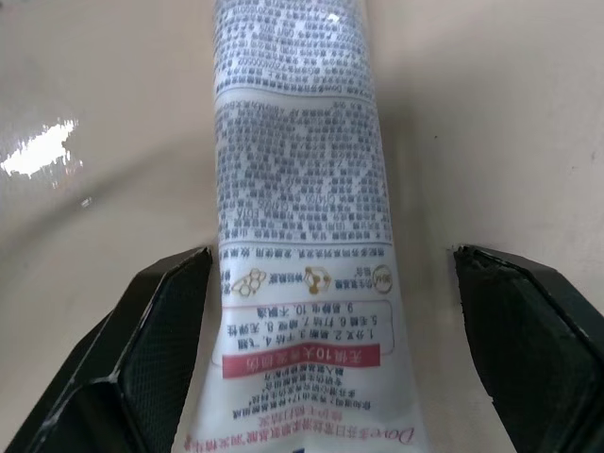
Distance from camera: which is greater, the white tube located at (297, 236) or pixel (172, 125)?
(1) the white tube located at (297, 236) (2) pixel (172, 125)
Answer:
(2) pixel (172, 125)
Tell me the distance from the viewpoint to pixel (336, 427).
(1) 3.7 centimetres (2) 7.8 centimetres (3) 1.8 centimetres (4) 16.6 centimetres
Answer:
(2) 7.8 centimetres
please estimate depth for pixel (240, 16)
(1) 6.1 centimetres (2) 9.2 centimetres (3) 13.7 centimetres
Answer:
(2) 9.2 centimetres
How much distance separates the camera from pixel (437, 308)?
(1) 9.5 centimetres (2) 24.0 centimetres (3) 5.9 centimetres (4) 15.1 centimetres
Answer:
(1) 9.5 centimetres
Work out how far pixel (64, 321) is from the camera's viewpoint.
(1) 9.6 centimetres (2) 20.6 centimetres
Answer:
(1) 9.6 centimetres
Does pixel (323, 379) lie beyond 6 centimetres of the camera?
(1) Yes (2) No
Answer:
(1) Yes
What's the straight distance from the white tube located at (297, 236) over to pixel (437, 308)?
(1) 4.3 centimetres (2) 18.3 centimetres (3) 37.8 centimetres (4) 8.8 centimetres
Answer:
(1) 4.3 centimetres
